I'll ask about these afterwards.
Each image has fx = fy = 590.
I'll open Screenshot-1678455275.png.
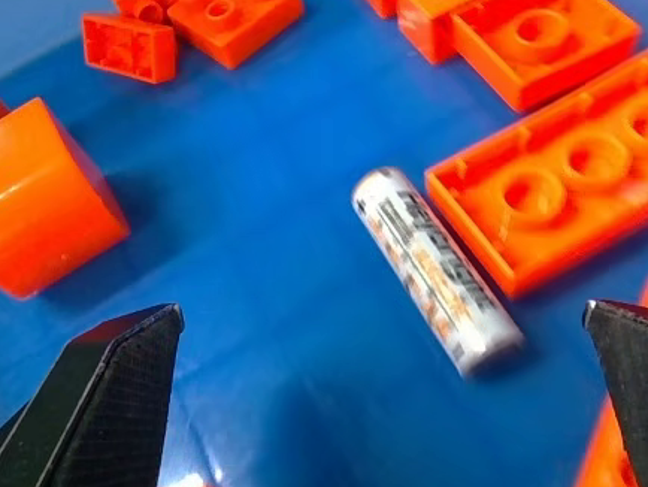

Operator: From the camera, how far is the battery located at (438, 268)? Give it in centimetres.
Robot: Close to 12.1 cm.
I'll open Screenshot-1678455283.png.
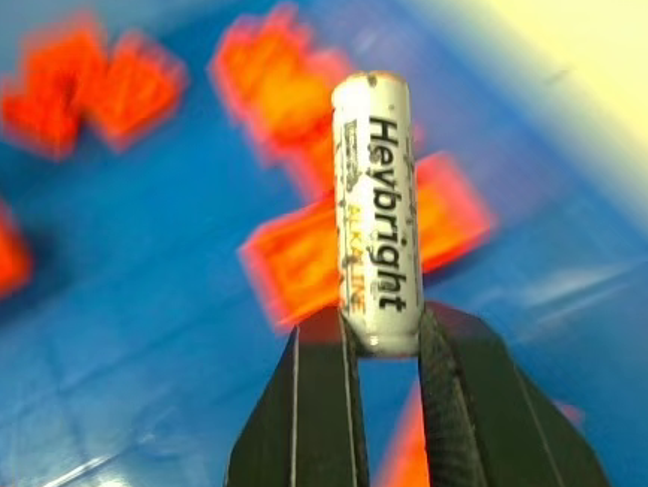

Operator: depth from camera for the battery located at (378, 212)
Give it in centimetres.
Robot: 10.1 cm, roughly.
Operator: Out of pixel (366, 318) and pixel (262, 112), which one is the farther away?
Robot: Pixel (262, 112) is the more distant one.
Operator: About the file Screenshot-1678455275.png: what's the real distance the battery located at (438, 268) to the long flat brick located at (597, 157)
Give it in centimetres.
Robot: Around 4.5 cm.
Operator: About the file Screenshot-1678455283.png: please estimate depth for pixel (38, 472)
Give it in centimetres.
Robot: Looks like 16.3 cm.
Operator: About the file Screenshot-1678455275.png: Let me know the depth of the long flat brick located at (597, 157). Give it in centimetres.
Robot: It's 13.3 cm away.
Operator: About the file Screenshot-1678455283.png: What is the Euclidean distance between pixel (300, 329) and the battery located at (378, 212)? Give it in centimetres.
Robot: roughly 2.6 cm
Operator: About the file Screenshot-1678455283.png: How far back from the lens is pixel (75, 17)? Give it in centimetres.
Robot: It's 24.6 cm away.
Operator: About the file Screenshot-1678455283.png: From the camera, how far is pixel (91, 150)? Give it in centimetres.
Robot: 23.1 cm or so.
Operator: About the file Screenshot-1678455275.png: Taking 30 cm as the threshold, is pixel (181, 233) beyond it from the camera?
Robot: no
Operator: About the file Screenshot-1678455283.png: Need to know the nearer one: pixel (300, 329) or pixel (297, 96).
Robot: It looks like pixel (300, 329) is nearer.
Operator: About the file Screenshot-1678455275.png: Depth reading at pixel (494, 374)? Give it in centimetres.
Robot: Somewhere near 11.6 cm.
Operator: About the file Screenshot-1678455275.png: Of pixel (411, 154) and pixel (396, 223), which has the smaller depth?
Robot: Pixel (396, 223).
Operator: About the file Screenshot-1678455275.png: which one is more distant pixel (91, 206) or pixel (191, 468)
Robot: Pixel (91, 206) is further away.
